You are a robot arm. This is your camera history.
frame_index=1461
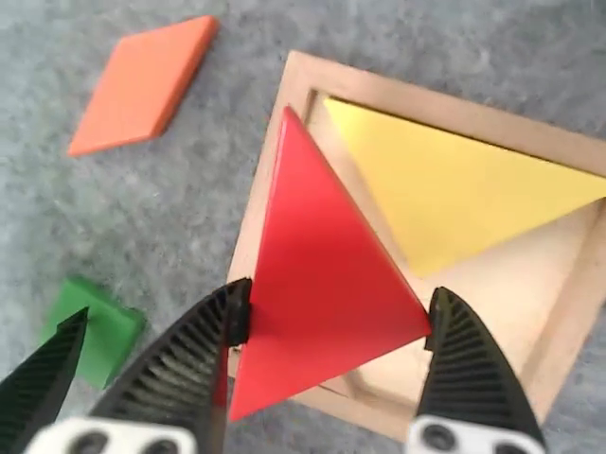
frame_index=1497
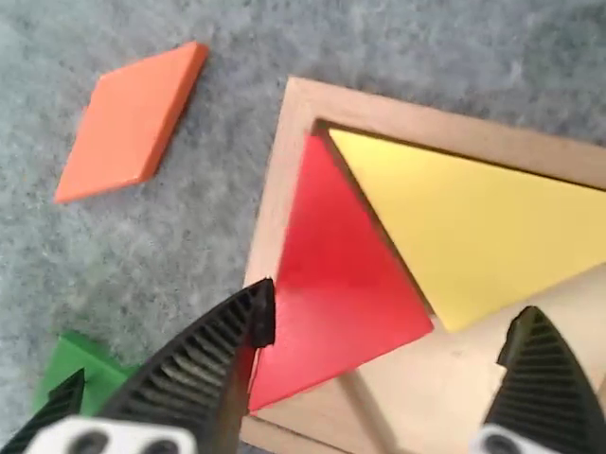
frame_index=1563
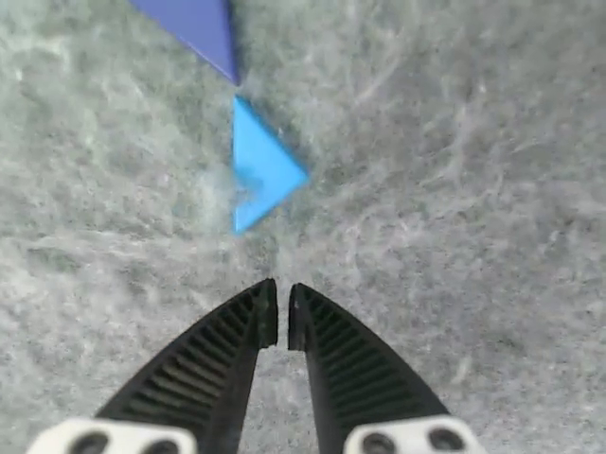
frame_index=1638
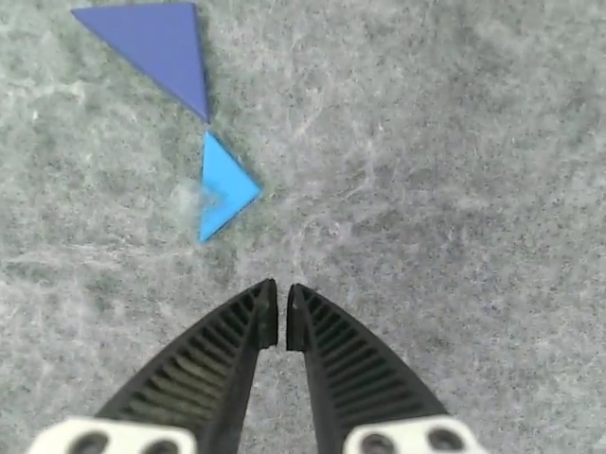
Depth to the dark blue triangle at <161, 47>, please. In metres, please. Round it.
0.18

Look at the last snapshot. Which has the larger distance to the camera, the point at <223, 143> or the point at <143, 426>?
point at <223, 143>

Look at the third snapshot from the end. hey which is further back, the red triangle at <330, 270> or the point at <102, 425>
red triangle at <330, 270>

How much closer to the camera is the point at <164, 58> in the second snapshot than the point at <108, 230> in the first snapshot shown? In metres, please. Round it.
0.03

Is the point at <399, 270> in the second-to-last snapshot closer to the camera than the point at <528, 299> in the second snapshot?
Nope

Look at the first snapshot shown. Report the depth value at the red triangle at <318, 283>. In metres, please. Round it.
0.11

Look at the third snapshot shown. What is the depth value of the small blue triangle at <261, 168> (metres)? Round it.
0.14

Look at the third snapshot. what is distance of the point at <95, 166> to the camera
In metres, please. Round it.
0.15

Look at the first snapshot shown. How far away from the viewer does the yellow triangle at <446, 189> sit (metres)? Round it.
0.14

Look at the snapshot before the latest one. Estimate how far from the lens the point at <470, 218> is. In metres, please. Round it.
0.15

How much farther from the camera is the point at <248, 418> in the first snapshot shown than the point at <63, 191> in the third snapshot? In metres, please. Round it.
0.03

